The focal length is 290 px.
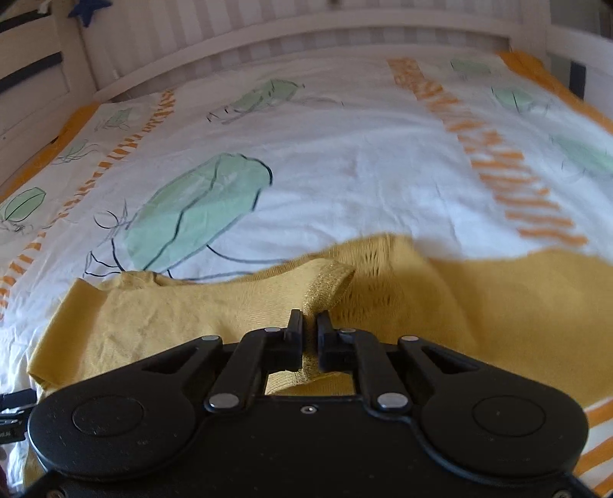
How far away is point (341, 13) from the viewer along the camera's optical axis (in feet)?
2.291

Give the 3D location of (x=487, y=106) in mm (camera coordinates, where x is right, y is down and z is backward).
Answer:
(359, -291, -444)

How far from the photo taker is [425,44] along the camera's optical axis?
2.424 feet

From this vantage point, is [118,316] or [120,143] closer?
[118,316]

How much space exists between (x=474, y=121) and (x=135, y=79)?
3.984 feet

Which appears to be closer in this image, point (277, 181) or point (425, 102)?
point (277, 181)

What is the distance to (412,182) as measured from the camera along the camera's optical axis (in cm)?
29.5

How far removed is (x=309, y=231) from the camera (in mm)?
268

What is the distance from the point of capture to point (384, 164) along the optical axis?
331mm

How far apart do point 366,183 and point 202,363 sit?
0.905ft

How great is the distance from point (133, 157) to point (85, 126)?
52.9cm

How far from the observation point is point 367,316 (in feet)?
0.614

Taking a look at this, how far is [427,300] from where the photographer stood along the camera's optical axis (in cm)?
17.9

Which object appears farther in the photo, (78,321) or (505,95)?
(505,95)

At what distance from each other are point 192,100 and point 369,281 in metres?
0.920

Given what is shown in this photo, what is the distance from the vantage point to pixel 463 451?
3.7 centimetres

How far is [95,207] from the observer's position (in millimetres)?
441

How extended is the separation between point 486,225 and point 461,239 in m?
0.032

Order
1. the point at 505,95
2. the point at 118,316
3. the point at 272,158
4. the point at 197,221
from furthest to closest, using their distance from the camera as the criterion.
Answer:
1. the point at 505,95
2. the point at 272,158
3. the point at 197,221
4. the point at 118,316

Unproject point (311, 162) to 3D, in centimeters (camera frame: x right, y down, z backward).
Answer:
(0.1, -11.7, -36.9)

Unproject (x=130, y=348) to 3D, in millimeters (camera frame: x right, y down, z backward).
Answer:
(-153, 84, -199)

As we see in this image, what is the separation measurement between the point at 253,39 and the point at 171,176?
2.266 ft

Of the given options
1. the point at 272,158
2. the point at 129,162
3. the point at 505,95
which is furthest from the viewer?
the point at 129,162
